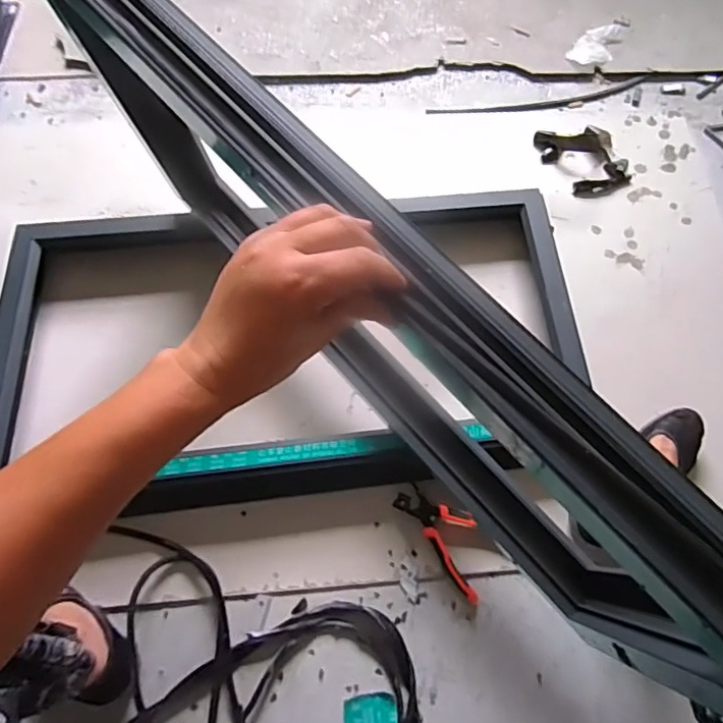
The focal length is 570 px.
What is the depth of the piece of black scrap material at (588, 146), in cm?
111.0
